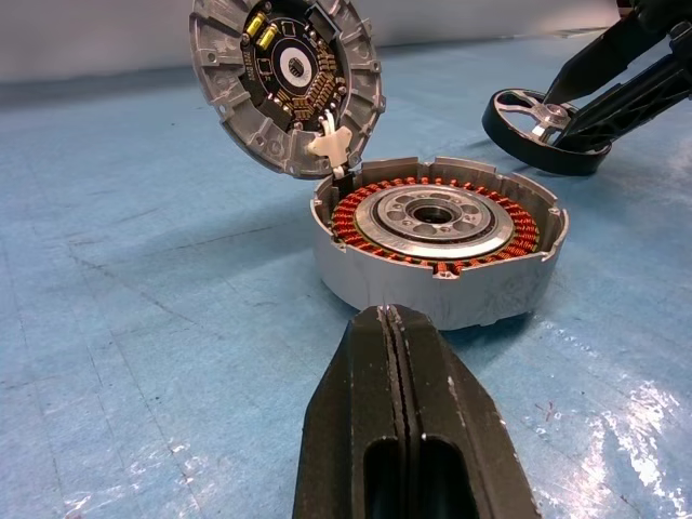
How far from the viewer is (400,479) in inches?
2.49

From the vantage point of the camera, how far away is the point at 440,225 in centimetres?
15.4

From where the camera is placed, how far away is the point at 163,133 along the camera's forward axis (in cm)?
33.3

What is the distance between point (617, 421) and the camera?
0.124 metres

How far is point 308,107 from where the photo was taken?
6.88 inches

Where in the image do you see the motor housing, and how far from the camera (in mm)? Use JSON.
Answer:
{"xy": [439, 254], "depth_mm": 142}

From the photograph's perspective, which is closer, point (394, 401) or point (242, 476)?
point (394, 401)

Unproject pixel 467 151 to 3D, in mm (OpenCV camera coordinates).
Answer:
(84, -78, 299)

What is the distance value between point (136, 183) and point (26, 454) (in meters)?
0.182

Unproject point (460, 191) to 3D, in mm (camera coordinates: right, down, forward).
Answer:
(47, -29, 177)

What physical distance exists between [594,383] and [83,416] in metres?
0.154

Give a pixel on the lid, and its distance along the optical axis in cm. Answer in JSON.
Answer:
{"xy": [287, 81], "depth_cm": 16.8}

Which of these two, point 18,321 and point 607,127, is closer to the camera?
point 18,321

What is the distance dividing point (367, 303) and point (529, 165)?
7.54 inches

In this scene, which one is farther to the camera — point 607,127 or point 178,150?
point 178,150

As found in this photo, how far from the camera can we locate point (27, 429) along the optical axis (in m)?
0.116

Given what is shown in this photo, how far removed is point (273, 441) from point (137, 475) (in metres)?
0.034

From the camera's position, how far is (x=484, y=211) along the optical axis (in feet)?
0.540

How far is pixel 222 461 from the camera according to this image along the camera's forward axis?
110 millimetres
